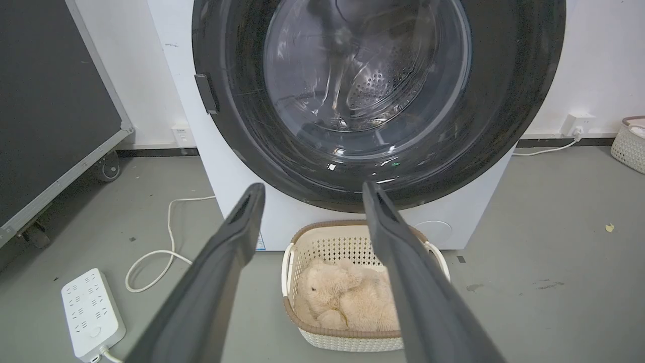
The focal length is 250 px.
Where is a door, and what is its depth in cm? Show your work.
Pixel: (509, 115)
Edge pixels: (204, 106), (540, 106)
Span in pixels = 540 - 204 = 336 px
Actual span ≈ 48.2 cm
Distance from the camera = focal length × actual span / span in pixels = 250 × 48.2 / 336 = 35.9 cm
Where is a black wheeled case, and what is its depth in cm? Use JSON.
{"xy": [55, 115], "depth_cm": 74.8}
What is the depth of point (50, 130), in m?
0.735
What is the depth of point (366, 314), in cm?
45.6
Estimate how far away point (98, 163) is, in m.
0.967
